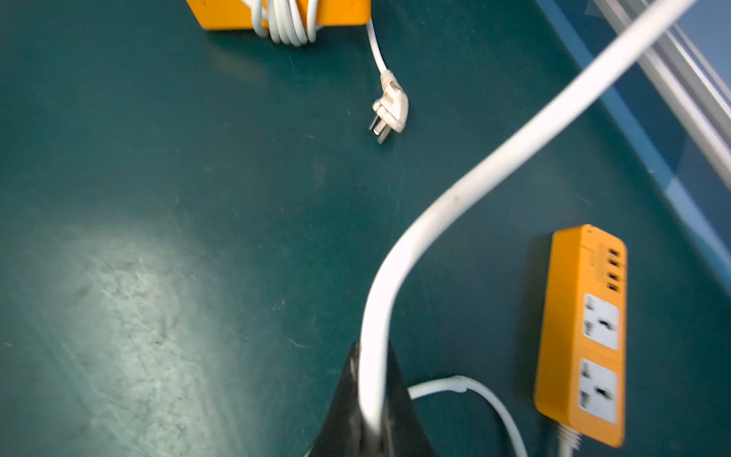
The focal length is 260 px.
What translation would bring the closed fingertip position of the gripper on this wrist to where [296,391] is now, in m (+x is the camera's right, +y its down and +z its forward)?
(-0.050, 0.067, 0.090)

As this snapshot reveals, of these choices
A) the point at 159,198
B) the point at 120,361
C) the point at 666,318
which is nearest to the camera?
the point at 120,361

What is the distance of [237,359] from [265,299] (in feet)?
0.135

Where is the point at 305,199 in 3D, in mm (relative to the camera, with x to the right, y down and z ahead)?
(-53, -14, 226)

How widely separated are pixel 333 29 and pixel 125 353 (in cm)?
32.7

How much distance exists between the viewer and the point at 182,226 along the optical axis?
19.9 centimetres

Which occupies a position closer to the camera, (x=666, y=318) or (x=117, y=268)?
(x=117, y=268)

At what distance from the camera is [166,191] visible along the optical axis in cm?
20.4

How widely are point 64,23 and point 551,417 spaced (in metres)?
0.520

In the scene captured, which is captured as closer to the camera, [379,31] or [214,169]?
[214,169]

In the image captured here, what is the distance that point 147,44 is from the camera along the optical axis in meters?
0.235

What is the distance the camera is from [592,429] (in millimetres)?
195

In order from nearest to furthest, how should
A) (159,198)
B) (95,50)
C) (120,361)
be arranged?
(120,361) < (159,198) < (95,50)

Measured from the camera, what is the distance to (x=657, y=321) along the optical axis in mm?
271

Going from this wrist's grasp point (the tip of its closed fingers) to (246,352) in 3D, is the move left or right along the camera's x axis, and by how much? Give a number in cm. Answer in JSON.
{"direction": "left", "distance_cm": 8.6}

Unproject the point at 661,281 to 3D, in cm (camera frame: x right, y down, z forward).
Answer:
(33.3, 6.9, 28.7)

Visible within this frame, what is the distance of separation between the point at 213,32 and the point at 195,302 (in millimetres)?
239

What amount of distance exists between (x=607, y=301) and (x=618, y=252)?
4.8cm

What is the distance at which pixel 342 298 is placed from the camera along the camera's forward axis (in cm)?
20.9

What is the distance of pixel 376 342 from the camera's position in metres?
0.072

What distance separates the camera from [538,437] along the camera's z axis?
212 mm

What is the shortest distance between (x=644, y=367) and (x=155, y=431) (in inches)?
16.42

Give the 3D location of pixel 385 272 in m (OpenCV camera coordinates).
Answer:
(0.006, 0.016, 0.078)

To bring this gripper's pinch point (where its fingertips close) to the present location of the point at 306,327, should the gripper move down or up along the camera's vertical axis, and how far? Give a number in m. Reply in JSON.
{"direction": "down", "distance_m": 0.029}

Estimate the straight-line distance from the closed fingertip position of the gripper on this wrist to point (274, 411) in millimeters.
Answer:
130

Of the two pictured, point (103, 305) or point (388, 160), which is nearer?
point (103, 305)

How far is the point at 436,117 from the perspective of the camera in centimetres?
28.3
